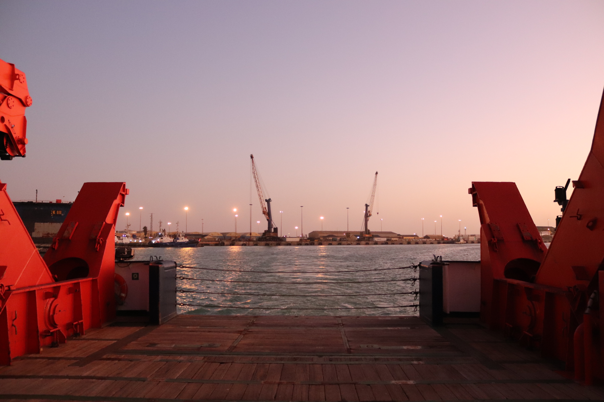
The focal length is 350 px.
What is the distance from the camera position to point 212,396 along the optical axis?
3.71m

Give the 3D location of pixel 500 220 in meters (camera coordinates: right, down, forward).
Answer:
(3.82, 0.37, 6.79)

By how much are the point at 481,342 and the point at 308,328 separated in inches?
112

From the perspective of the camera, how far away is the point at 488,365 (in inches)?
179

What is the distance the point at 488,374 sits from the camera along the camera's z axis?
4.28 meters

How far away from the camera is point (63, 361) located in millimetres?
4738

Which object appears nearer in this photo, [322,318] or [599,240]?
[599,240]

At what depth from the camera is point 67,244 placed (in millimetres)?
6766

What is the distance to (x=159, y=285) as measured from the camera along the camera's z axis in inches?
263

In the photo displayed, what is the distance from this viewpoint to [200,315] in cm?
753

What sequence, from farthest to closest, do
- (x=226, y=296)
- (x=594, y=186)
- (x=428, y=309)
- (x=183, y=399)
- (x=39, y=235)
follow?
(x=39, y=235) > (x=226, y=296) > (x=428, y=309) > (x=594, y=186) > (x=183, y=399)

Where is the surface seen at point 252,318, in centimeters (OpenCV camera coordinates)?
(-101, 240, 720)

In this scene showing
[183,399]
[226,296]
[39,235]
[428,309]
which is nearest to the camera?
[183,399]

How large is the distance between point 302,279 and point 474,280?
2293 centimetres

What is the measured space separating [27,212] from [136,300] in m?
84.5

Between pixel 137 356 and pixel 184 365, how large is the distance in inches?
33.9

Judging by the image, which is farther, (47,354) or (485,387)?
(47,354)

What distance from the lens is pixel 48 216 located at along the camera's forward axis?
74.2m

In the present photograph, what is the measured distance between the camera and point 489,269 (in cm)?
635

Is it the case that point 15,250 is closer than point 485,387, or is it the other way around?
point 485,387

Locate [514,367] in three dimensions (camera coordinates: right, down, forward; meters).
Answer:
(2.70, 2.12, 4.49)

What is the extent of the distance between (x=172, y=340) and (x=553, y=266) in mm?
5841

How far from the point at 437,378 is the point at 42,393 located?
434 cm
